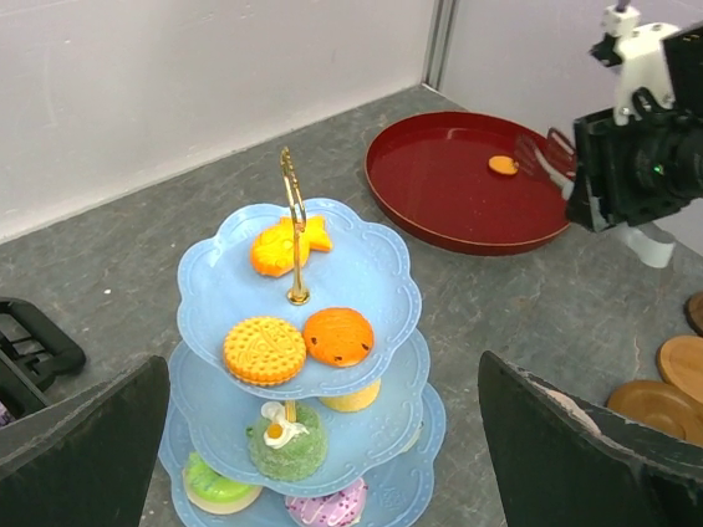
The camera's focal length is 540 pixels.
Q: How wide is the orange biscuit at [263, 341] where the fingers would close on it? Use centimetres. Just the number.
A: 4.7
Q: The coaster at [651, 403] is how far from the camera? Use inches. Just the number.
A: 20.9
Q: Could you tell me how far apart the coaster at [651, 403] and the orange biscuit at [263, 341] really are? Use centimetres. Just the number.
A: 42.7
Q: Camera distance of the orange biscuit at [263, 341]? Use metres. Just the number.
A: 0.312
